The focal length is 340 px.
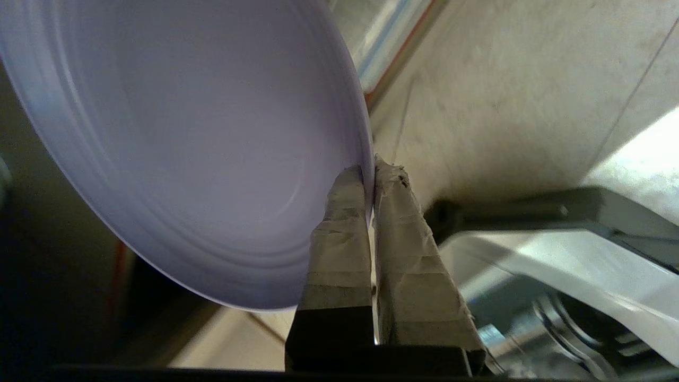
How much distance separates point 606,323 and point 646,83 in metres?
0.366

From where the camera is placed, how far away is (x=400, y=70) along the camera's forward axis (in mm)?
549

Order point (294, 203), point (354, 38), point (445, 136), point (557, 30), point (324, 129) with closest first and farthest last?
point (324, 129), point (294, 203), point (354, 38), point (557, 30), point (445, 136)

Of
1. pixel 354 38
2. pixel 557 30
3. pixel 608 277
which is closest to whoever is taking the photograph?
pixel 354 38

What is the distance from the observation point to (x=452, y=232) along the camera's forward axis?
1.602 feet

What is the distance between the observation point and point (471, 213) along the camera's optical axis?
48.6 cm

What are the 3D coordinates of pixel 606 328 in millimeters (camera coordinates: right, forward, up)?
(364, 464, -185)

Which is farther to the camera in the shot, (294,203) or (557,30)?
(557,30)

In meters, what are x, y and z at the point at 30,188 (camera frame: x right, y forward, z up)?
(-0.333, 0.365, 0.005)

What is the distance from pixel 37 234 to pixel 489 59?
69.7cm

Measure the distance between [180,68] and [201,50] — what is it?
0.020 m

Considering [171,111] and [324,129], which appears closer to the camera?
[324,129]

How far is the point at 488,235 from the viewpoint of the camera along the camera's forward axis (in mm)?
458

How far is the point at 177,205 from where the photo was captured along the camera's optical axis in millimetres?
218

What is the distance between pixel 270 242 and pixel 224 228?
0.036 meters

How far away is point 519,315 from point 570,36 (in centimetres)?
43.8

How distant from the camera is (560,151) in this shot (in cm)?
60.9

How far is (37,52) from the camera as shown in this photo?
0.170 metres

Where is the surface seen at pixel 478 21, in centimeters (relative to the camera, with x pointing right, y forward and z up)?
(23.2, 57.3, 29.0)

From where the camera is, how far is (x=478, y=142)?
0.663 metres

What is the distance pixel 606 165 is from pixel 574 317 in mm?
283

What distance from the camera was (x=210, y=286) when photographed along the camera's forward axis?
20.1 centimetres

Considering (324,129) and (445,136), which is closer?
(324,129)
